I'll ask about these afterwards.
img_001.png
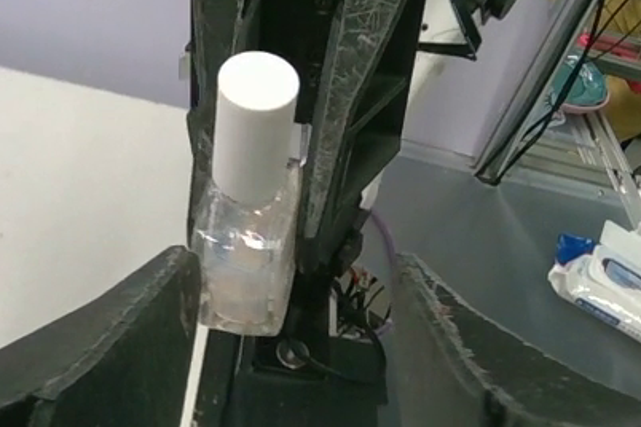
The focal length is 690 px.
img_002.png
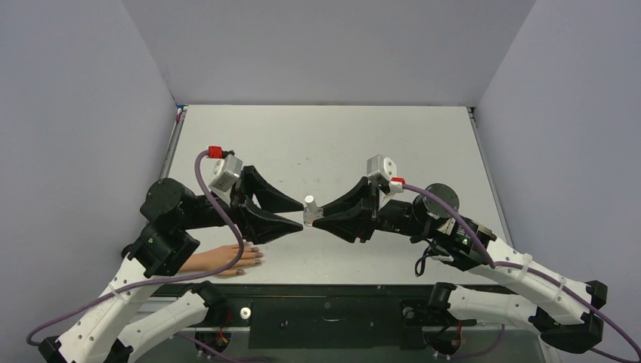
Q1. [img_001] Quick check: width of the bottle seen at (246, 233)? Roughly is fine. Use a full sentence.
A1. From the image, the width of the bottle seen at (246, 233) is estimated at 2 centimetres.

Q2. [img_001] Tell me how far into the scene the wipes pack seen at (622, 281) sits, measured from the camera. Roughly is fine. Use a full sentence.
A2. The wipes pack seen at (622, 281) has a depth from the camera of 78 centimetres.

